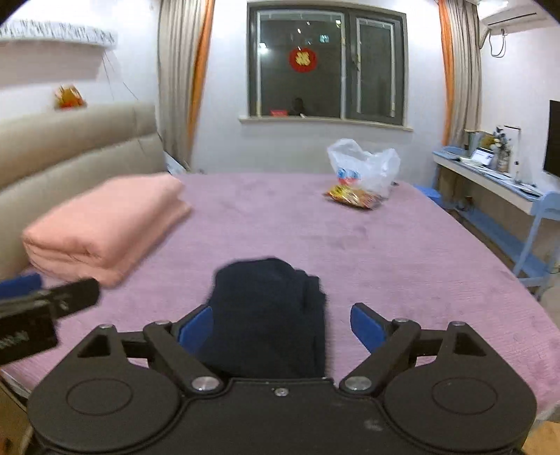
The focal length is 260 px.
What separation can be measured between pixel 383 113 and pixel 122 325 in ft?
8.748

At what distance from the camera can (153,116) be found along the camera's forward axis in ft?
5.607

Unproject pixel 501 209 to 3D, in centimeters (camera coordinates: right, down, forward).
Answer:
(190.3, -32.5, 173.1)

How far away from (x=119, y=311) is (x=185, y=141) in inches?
83.79

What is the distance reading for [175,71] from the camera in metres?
1.946

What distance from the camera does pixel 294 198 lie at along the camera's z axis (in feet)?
4.718

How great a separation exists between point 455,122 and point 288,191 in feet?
6.475

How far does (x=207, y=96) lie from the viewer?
220.0cm

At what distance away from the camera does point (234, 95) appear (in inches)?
86.81

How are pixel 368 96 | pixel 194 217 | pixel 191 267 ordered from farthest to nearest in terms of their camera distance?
pixel 368 96
pixel 194 217
pixel 191 267

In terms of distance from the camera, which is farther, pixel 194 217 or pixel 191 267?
pixel 194 217

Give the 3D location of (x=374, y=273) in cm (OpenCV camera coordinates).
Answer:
(30.3, 9.3, 86.0)

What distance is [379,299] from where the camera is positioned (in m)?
0.747

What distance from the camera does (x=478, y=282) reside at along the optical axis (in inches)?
31.19

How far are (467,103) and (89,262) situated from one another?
10.342ft

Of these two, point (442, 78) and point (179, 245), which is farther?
point (442, 78)

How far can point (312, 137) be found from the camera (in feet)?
7.735

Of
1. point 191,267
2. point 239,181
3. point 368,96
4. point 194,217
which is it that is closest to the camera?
point 191,267

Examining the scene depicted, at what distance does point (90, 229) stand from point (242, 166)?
75.64 inches

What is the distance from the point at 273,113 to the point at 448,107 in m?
1.781

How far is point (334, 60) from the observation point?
2040 millimetres

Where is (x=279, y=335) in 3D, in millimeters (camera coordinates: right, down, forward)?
(-12, 183, 521)

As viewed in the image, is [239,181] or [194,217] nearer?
[194,217]
